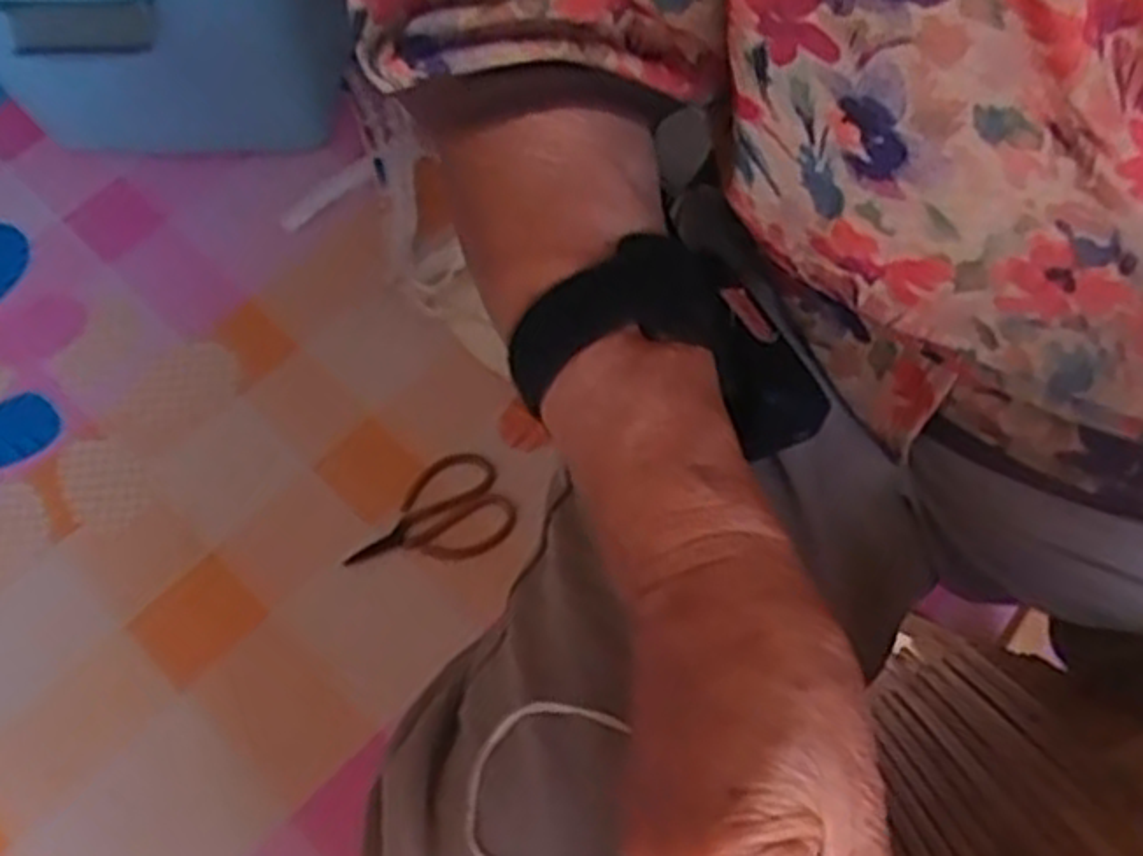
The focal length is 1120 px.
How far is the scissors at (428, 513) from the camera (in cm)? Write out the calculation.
Opposite edges: (342, 564), (494, 483)
Real size across the line of sight ≈ 12.6 cm
Apparent size = √((494 − 342)² + (564 − 483)²) = 172 px
Depth = focal length × real size / apparent size = 1120 × 12.6 / 172 = 82.0 cm
